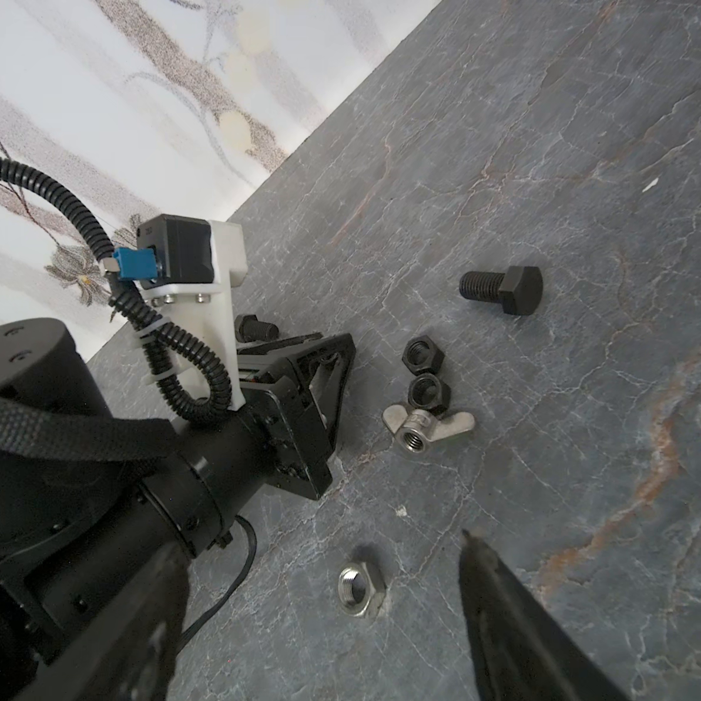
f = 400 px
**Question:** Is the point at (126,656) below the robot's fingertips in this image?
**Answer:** yes

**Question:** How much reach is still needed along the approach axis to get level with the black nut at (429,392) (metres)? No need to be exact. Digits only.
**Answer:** 0.13

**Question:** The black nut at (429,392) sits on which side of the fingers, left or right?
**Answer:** right

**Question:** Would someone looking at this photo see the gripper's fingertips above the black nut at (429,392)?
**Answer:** no

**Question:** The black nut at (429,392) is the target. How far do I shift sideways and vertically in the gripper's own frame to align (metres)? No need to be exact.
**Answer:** right 0.07 / down 0.04

